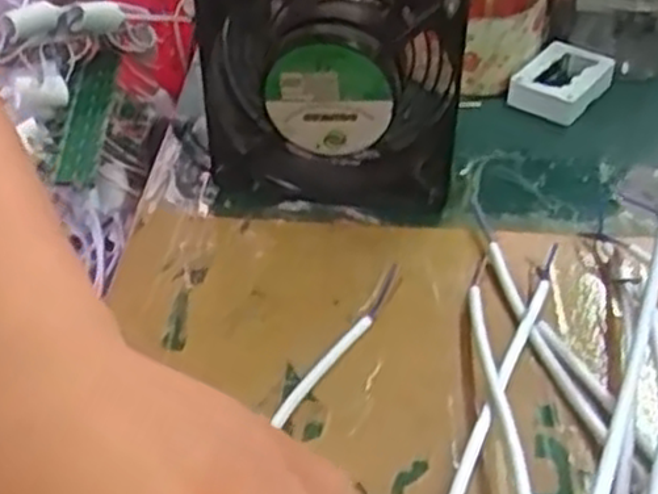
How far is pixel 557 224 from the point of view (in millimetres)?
444

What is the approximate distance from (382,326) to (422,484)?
79 mm

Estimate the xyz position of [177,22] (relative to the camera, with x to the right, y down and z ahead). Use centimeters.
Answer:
(-14.9, -22.1, 88.2)

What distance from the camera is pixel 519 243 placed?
0.434m

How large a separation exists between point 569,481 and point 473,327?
0.239 ft

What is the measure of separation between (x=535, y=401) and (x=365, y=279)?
0.096 meters

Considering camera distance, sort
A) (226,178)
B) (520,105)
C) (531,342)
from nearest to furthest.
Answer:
(531,342) → (226,178) → (520,105)

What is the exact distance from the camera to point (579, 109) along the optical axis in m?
0.502

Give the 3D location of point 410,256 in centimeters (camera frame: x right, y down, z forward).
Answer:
(3.8, 0.5, 42.4)

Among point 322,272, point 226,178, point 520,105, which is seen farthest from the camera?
point 520,105

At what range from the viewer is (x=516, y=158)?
0.484 meters

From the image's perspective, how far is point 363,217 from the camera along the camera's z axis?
450 millimetres

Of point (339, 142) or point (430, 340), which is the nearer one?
point (430, 340)

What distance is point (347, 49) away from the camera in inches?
15.88

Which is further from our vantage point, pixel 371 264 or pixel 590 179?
pixel 590 179

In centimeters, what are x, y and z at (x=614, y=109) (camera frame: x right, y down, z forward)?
(16.2, -7.8, 51.9)

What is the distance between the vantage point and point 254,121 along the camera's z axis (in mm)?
478

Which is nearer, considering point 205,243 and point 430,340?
point 430,340

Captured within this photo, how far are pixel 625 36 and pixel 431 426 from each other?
0.343 meters

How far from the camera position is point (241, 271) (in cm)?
42.2

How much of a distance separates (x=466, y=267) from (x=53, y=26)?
570 mm

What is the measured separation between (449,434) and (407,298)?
0.073 metres

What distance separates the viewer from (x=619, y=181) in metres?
0.465
